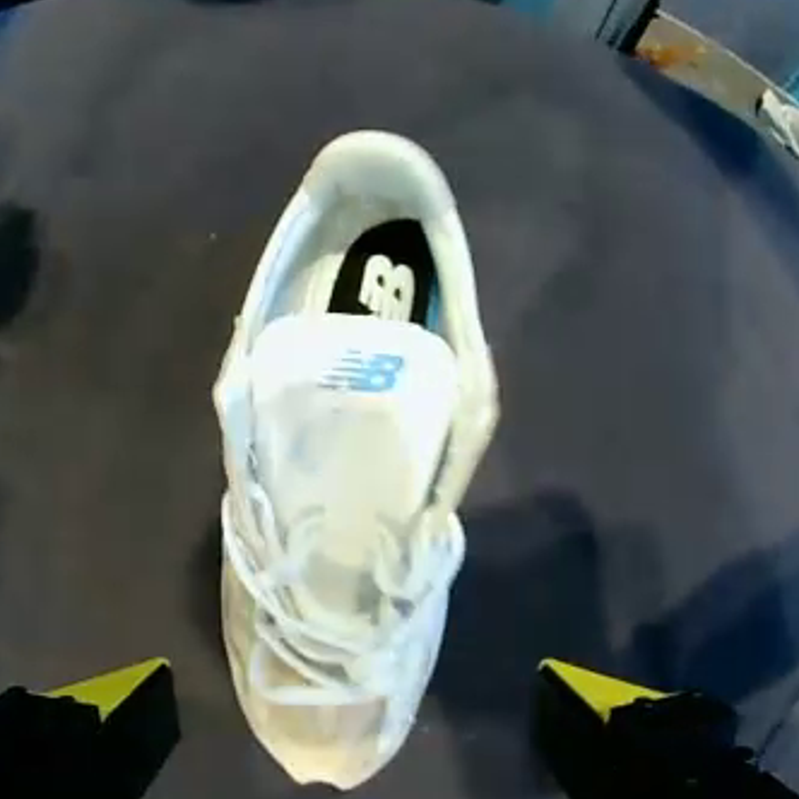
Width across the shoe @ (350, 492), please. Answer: Roughly 8.8 centimeters
